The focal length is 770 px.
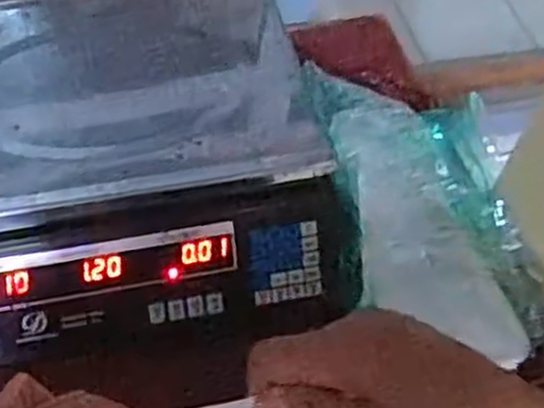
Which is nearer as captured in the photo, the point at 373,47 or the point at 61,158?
the point at 61,158

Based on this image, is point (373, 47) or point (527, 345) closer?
point (527, 345)

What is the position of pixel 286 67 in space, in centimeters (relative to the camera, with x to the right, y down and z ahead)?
(1.2, -11.6, 66.8)

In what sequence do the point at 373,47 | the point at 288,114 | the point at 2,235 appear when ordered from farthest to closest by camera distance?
1. the point at 373,47
2. the point at 288,114
3. the point at 2,235

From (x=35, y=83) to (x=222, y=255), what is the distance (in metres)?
0.213

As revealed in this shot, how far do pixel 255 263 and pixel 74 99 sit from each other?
0.204 m

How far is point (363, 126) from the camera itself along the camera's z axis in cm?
67.5

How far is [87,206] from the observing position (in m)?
0.592

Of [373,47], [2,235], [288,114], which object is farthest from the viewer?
[373,47]

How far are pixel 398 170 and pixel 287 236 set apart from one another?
0.115 m

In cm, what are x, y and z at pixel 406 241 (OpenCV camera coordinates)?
(10.8, 3.1, 64.8)

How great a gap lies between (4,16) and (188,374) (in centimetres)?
34.7

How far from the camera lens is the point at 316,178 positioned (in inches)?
24.83

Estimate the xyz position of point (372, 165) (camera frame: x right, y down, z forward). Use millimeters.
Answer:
(84, -32, 666)

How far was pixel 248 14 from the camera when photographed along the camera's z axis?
70.6cm

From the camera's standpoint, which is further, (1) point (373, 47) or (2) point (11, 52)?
(1) point (373, 47)

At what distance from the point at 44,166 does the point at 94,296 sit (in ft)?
0.363

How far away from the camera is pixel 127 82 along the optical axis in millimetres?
651

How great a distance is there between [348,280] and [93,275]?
8.27 inches

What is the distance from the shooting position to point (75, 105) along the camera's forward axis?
0.630m

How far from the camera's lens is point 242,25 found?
2.288ft

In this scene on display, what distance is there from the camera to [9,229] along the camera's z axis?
1.893ft

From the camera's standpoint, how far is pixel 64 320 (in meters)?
0.595
